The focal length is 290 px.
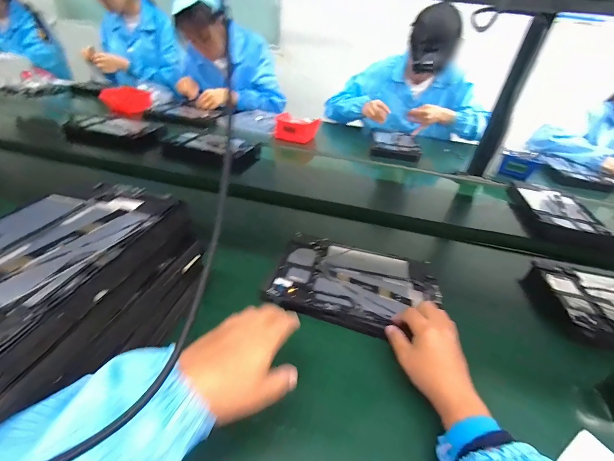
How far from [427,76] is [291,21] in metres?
1.297

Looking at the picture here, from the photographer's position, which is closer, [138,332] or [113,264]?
[113,264]

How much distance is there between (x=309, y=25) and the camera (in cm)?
194.8

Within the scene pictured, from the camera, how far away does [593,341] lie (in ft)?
1.276

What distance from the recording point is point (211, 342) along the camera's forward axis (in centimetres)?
24.3

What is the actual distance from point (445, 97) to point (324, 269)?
1.016 m

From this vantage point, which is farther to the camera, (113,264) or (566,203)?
(566,203)

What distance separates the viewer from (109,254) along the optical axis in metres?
0.263

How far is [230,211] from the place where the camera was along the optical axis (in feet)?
2.692

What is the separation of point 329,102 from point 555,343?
109.6cm

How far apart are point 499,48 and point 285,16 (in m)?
1.370

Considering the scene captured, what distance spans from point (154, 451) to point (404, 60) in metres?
1.298

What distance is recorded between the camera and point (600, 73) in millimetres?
1257

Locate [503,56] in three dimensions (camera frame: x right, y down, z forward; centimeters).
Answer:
(69.3, -61.3, 103.7)

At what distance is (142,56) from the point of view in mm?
1410

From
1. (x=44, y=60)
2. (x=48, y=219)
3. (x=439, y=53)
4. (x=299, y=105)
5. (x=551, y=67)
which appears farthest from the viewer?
(x=299, y=105)

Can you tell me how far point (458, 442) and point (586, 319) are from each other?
0.320 m

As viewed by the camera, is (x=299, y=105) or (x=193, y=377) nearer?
(x=193, y=377)

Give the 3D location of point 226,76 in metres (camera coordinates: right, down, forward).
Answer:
(-0.345, -0.662, 1.266)

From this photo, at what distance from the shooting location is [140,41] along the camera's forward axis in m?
1.378

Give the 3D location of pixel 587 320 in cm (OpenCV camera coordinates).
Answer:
(40.1, 12.8, 42.1)

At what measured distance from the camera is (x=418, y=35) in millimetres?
964

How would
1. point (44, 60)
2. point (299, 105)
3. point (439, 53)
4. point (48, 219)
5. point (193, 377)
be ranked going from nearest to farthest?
1. point (193, 377)
2. point (48, 219)
3. point (439, 53)
4. point (44, 60)
5. point (299, 105)
